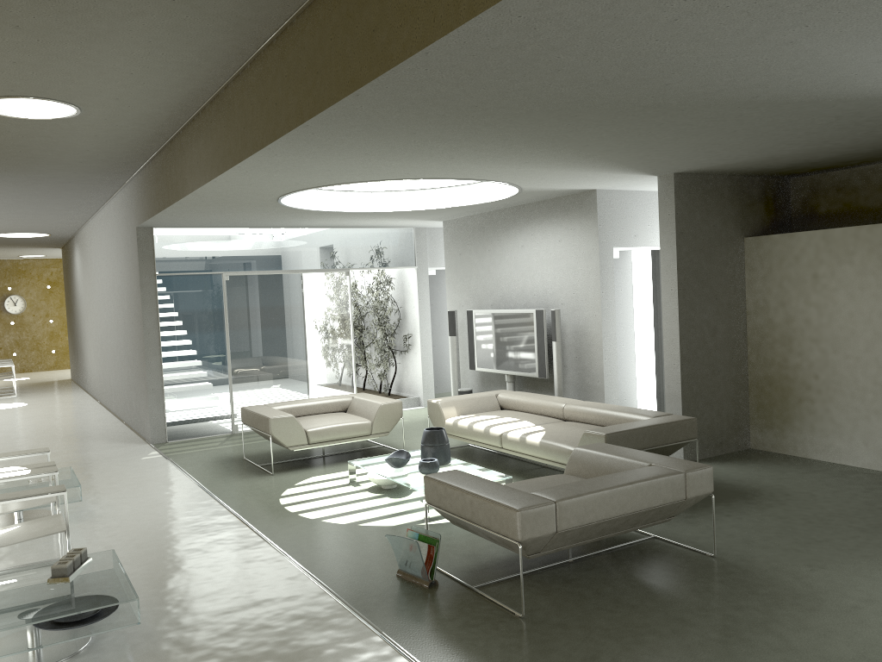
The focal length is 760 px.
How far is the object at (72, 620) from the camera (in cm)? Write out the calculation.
Endpoints: (35, 627), (119, 606)
Real size ≈ 43.2 cm
Size in pixels = sqrt((119 - 35)^2 + (627 - 606)^2) = 87 px
Depth = focal length * real size / size in pixels = 760 * 43.2 / 87 = 377.4 cm
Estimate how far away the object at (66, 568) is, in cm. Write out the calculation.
Endpoints: (47, 583), (87, 549)
Real size ≈ 28.0 cm
Size in pixels = sqrt((87 - 47)^2 + (583 - 549)^2) = 52 px
Depth = focal length * real size / size in pixels = 760 * 28.0 / 52 = 409.2 cm
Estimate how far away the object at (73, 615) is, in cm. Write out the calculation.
Endpoints: (51, 621), (101, 611)
Real size ≈ 25.4 cm
Size in pixels = sqrt((101 - 51)^2 + (621 - 611)^2) = 51 px
Depth = focal length * real size / size in pixels = 760 * 25.4 / 51 = 378.5 cm
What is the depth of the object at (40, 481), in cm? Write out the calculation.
Endpoints: (28, 480), (57, 480)
Real size ≈ 24.3 cm
Size in pixels = 57 - 28 = 29 px
Depth = focal length * real size / size in pixels = 760 * 24.3 / 29 = 636.8 cm
